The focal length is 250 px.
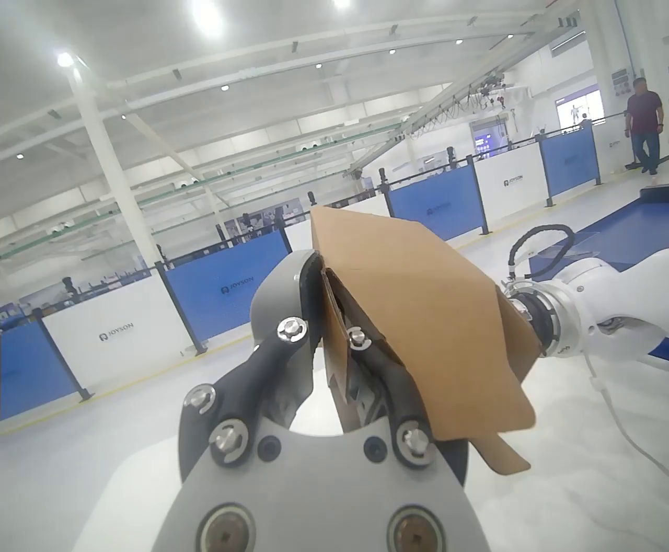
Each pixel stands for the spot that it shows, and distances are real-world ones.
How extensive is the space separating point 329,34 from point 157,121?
11.041ft

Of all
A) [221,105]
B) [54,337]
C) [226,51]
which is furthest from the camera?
[221,105]

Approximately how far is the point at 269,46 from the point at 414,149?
3.68 metres

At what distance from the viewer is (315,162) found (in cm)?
597.6

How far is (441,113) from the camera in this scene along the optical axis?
5.64m

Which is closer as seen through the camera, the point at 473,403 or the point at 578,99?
the point at 473,403

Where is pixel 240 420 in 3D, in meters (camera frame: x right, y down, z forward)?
(-0.022, 0.037, 0.064)

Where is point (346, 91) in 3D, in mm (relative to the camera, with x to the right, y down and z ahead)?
(439, -3862, 5095)

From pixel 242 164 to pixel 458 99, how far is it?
16.735 feet

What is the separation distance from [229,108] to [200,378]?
16.029 ft

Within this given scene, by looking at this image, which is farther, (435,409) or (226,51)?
(226,51)

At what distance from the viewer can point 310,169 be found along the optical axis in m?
6.02

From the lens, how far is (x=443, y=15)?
153.38 inches

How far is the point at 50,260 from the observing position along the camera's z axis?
13.462 feet

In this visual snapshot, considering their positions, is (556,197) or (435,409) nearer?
(435,409)

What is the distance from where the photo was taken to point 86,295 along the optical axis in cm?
300.4

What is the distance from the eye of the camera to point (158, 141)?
424.0 centimetres

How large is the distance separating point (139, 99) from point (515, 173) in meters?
5.88

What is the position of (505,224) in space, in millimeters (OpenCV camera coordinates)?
(2704, -772, 3651)

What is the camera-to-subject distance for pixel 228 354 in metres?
2.91

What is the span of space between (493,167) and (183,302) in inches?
181.47

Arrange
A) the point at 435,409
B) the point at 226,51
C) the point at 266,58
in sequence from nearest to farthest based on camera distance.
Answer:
the point at 435,409
the point at 226,51
the point at 266,58

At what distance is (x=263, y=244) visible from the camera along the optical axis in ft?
10.46
